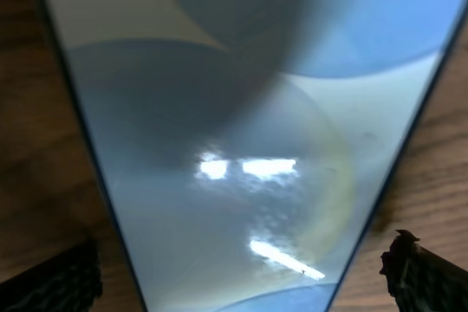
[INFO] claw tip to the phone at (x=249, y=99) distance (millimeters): 57
